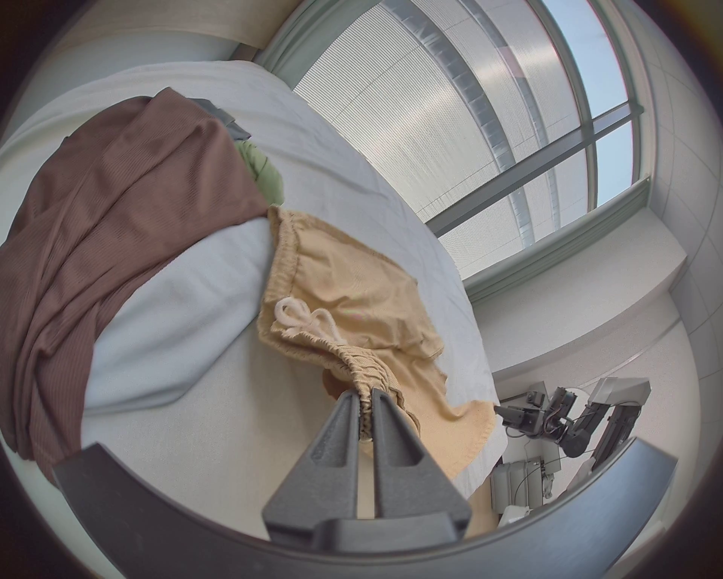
**Of the spot at (x=278, y=189) and the spot at (x=304, y=381), which is a longer way from the camera?**
spot at (x=278, y=189)

**Taking depth into account, what's the distance between the spot at (x=304, y=381) and the spot at (x=203, y=408) (mm)?**
111

**Can you tell how far the spot at (x=522, y=211) is from the camera (mm)?**
1249

**Is distance camera to the spot at (x=505, y=367) smaller than 1200 millimetres?**
No

**how far away is the spot at (x=522, y=211) from the spot at (x=505, y=367)
Report lengths in mm.**
1429

**Need depth of the spot at (x=203, y=408) from the camera. Report lengths in mm.**
121

